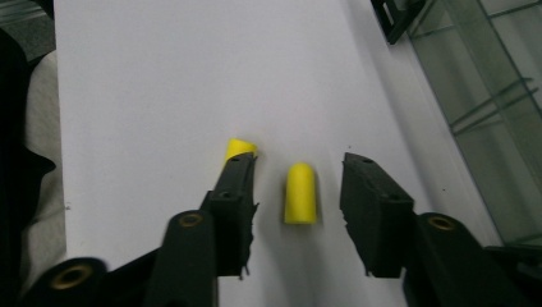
Distance of pixel <224, 110> from camera < 2.4 inches? Return a boolean. False
Distance of pixel <168, 198> from camera < 3 inches? Return a boolean. False
Distance of pixel <219, 92> from camera < 10 inches? Return a boolean. True
Distance of pixel <108, 165> from camera < 3 inches? Return a boolean. False
Distance of pixel <280, 88> from camera < 2 inches? Return a boolean. False
Distance of pixel <299, 97> from camera < 2.6 inches? Return a boolean. False
From where this photo was taken, how far away is pixel <174, 124> in inches? 5.2 inches.
Next, the distance between pixel <168, 198> and pixel <280, 88>. (Unit: inches) 2.8 inches.
